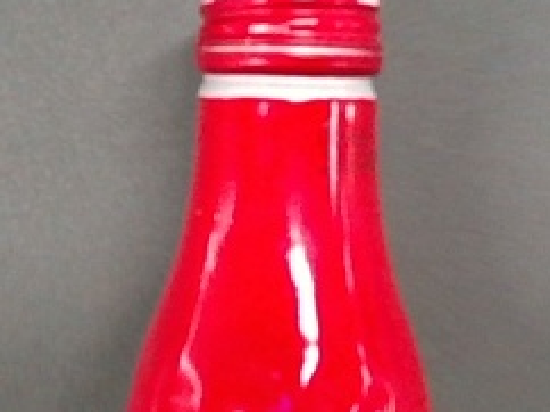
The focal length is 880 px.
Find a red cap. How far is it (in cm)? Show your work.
Position in the image: (292, 3)
Edges: (201, 5), (381, 9)
Size in the image = sqrt((381 - 201)**2 + (9 - 5)**2) = 180 px
Physical size ~ 2.6 cm
Distance = focal length * physical size / size in the image = 880 * 2.6 / 180 = 12.7 cm
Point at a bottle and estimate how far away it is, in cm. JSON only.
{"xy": [278, 388], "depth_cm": 12.3}
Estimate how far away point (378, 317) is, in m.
0.131
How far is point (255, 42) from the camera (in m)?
0.122
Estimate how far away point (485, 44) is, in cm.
17.3
